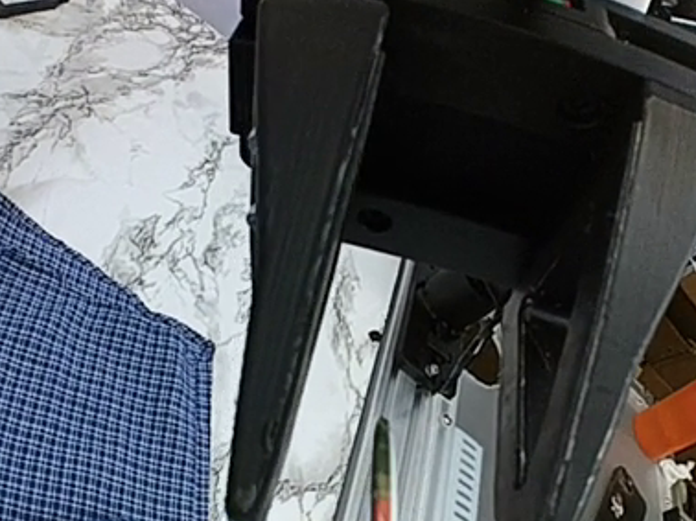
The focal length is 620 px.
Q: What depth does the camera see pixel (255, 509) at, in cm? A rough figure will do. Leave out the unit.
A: 7
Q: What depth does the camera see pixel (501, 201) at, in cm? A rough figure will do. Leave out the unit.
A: 13
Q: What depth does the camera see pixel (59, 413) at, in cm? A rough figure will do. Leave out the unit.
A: 31
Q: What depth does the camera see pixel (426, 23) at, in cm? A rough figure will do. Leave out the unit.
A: 9
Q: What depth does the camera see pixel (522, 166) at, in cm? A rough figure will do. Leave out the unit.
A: 12
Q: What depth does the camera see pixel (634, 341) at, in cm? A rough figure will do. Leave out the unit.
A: 8
